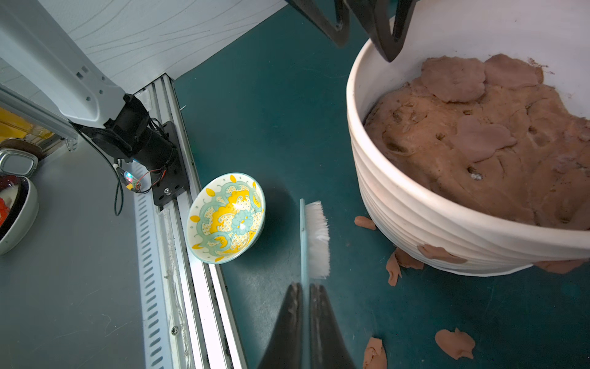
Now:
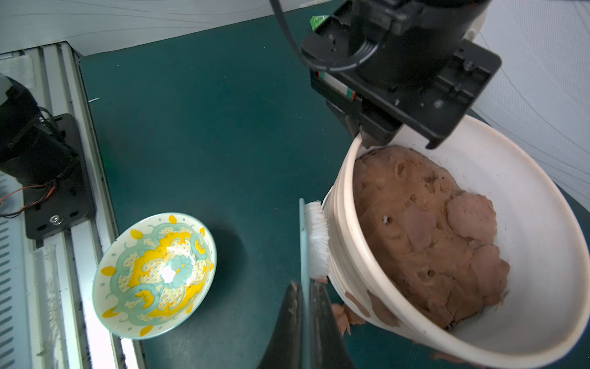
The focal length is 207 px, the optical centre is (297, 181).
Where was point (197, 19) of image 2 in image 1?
[246, 21]
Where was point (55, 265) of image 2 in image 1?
[170, 221]
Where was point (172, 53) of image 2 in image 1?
[230, 57]
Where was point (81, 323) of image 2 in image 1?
[187, 261]
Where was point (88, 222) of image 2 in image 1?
[185, 192]
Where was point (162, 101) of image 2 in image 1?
[225, 96]
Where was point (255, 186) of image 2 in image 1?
[302, 149]
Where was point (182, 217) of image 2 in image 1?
[238, 176]
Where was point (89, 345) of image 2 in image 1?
[192, 276]
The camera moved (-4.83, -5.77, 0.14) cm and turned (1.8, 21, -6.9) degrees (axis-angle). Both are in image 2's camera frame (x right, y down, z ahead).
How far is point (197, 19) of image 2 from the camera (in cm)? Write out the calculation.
In image 1: (246, 21)
Lens distortion: small, but non-square pixels can throw off triangulation
Estimated depth ≈ 52.0 cm
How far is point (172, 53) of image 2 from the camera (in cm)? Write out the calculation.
In image 1: (230, 57)
Lens distortion: small, but non-square pixels can throw off triangulation
Estimated depth ≈ 47.5 cm
